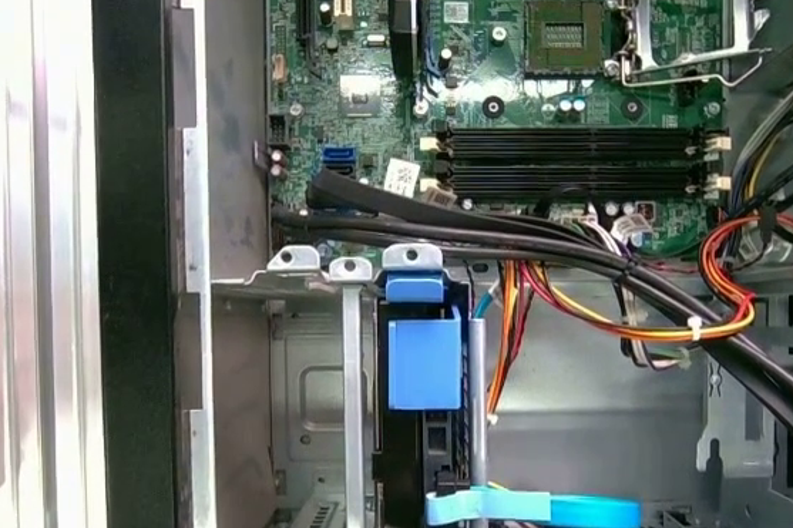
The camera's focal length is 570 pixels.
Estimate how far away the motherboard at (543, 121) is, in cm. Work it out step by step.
Actual span ≈ 24.2 cm
Opposite edges: (269, 121), (722, 121)
Span in the image = 722 - 269 = 453 px
Depth = focal length * actual span / span in the image = 570 * 24.2 / 453 = 30.5 cm
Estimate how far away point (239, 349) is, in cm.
26.1
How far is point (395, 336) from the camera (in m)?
0.163
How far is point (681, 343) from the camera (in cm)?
28.9
